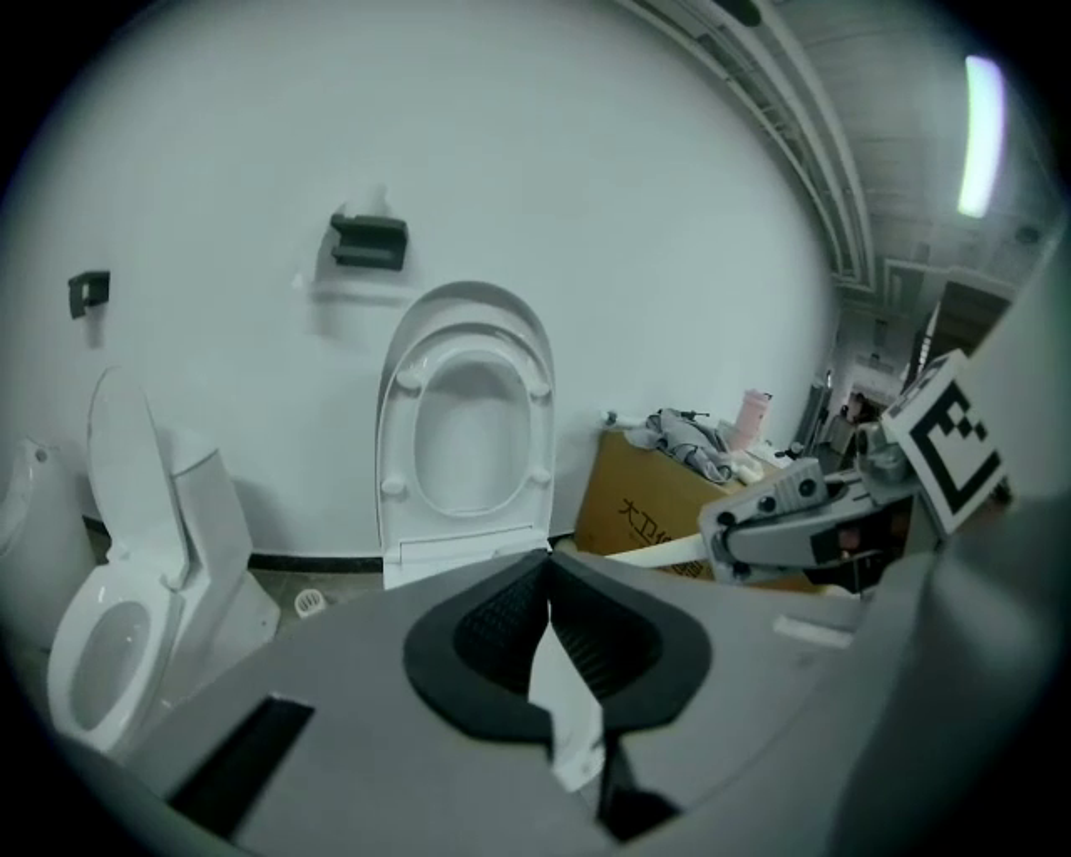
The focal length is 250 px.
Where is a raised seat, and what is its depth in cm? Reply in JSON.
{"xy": [469, 425], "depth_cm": 53.1}
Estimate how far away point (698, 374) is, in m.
1.04
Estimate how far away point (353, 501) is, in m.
0.69
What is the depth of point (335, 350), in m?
0.54
